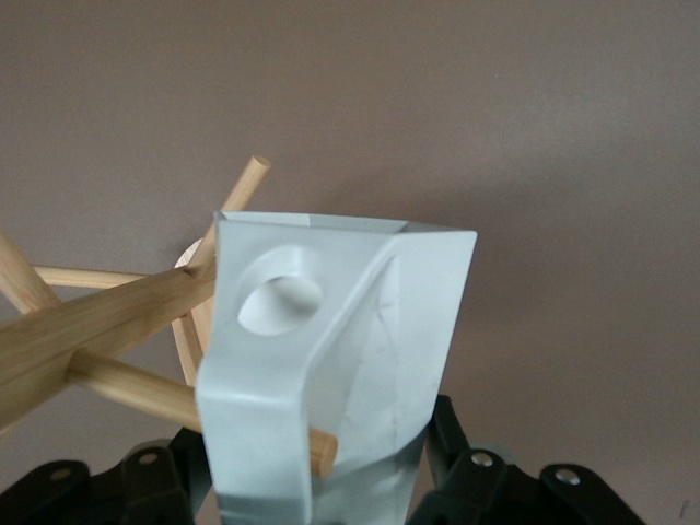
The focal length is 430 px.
(1) Is the separation between pixel column 345, row 16 and the camera under 22 cm?
A) Yes B) No
Solution: B)
(2) camera to the peg at column 165, row 389 distance pls
A) 106.1 cm B) 11.1 cm C) 50.0 cm D) 23.5 cm
Solution: B)
(3) Is pixel column 65, row 487 at less than 5 cm from the camera?
A) No B) Yes
Solution: A)
(4) Give the range difference of pixel column 388, row 432 relative to pixel column 315, row 407.
A) 2.8 cm B) 1.6 cm
Solution: A)
(5) If I'm looking through this camera, how far away is pixel column 638, row 184?
A) 38.2 cm B) 54.5 cm C) 26.8 cm
Solution: A)
